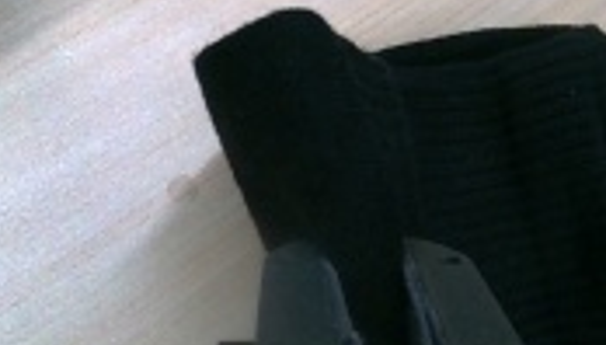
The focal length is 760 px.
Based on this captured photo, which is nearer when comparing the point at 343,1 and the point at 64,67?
the point at 64,67

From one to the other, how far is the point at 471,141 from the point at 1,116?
0.308 feet

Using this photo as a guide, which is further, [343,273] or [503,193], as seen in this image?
[503,193]

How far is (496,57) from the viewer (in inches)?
6.40

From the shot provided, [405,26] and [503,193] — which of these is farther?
[405,26]

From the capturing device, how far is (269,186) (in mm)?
104

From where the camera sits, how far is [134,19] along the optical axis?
166 mm

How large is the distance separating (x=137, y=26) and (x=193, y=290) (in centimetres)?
5.8

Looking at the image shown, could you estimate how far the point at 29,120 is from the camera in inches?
5.97

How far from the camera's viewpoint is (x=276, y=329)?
80 mm

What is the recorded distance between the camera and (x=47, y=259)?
0.145m

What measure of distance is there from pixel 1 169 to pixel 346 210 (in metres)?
0.081

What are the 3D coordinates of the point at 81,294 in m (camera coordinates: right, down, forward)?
(-0.043, 0.024, 0.145)

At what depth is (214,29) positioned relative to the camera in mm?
171

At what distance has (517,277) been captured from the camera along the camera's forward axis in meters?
0.149

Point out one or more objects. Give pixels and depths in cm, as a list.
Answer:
- sock (524, 165): 15.6 cm

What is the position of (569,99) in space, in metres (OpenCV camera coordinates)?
(0.054, -0.014, 0.156)

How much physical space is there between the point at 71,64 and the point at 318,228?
0.272 ft
